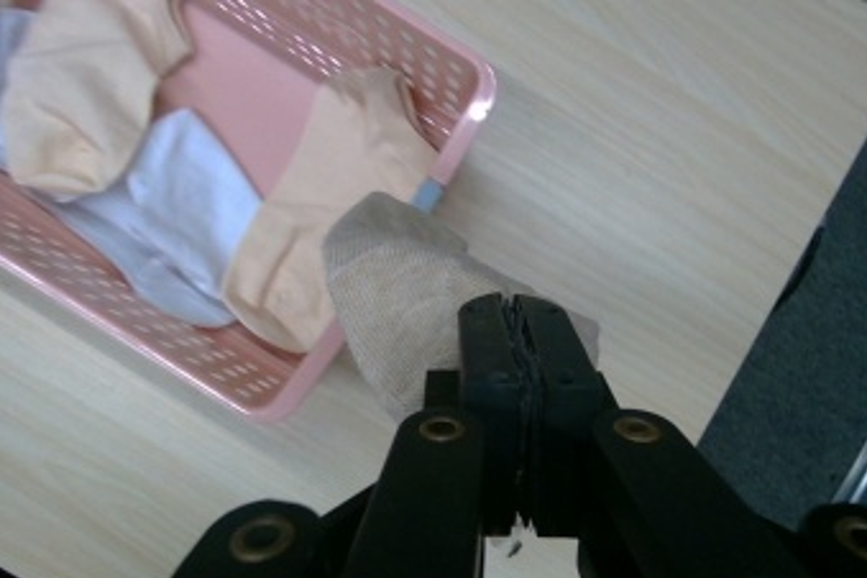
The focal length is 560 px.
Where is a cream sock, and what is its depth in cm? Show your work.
Location: (95, 54)
Endpoints: (20, 50), (146, 119)
Span in the image = sqrt((146 - 20)^2 + (119 - 50)^2) = 144 px
True span ≈ 7.7 cm
Depth = focal length * true span / span in the image = 560 * 7.7 / 144 = 29.9 cm
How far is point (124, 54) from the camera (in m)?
0.324
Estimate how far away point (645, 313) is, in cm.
36.0
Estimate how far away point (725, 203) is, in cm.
36.6
